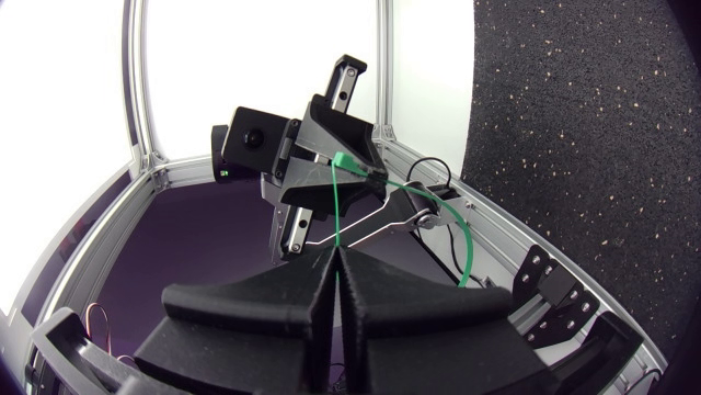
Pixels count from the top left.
depth of point (439, 195): 18.1 inches
point (525, 209) → point (377, 56) length: 23.7 inches
point (377, 56) depth from viewpoint: 27.4 inches
larger camera distance point (525, 209) or point (492, 224): point (492, 224)
point (330, 59) vs point (321, 193) closest: point (321, 193)
camera depth of point (468, 19): 14.3 inches
